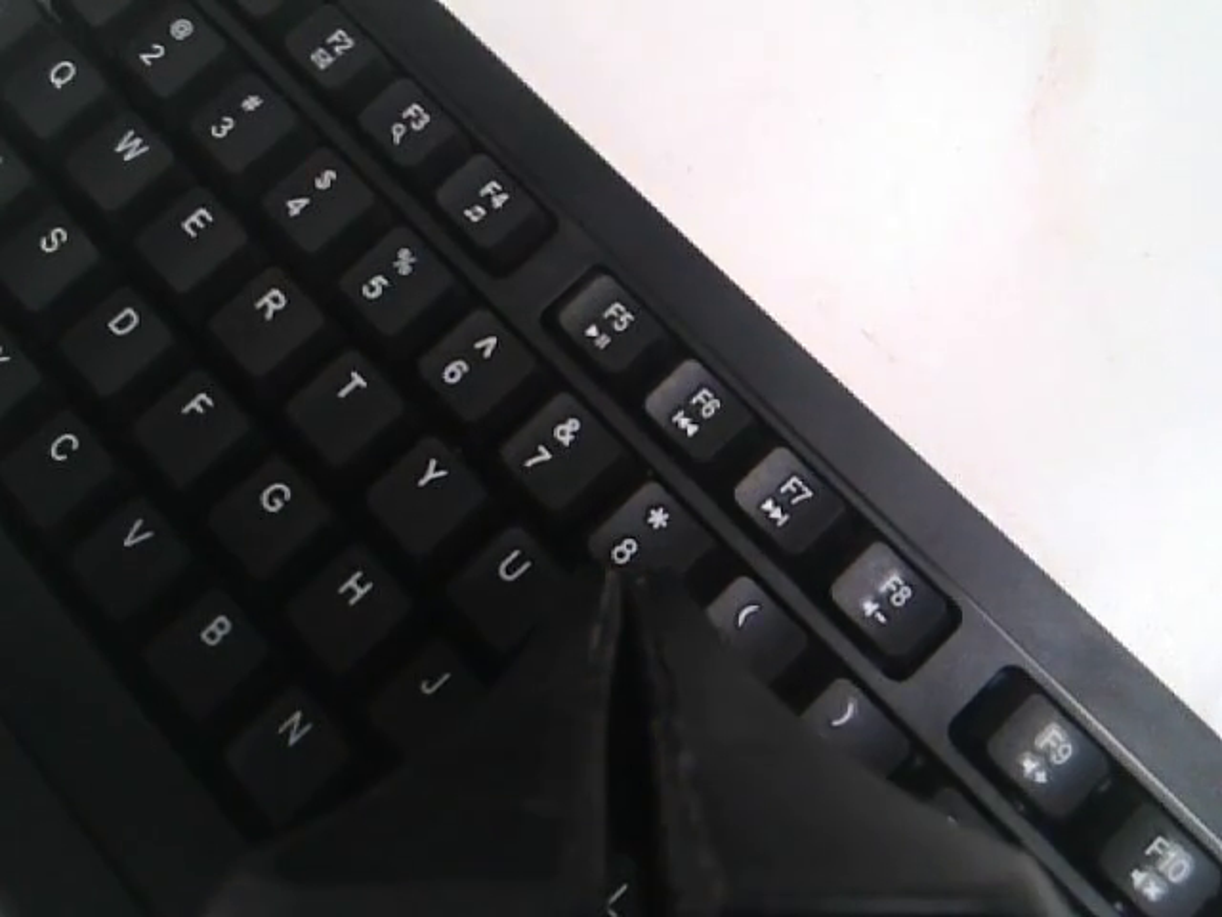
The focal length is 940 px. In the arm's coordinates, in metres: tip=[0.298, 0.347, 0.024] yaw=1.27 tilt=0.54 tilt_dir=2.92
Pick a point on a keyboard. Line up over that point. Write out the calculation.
Keyboard: at (363, 363)
Going straight down, the gripper lands at: (623, 674)
Offset right in the image: about -0.041 m
Offset up in the image: about 0.046 m
Image right, in the arm's axes = (cos(yaw), sin(yaw)) = (cos(1.27), sin(1.27)) = (0.296, 0.955)
Image up, in the arm's axes = (-sin(yaw), cos(yaw)) = (-0.955, 0.296)
Move = offset right * image right + offset up * image up = -0.041 * (0.296, 0.955) + 0.046 * (-0.955, 0.296) = (-0.056, -0.026) m
Goal = tip + move = (0.298, 0.347) + (-0.056, -0.026) = (0.242, 0.321) m
Length of the move = sqrt((-0.056)^2 + (-0.026)^2) = 0.062 m
Already lined up (within 0.02 m)? 0.062 >= 0.02, so no
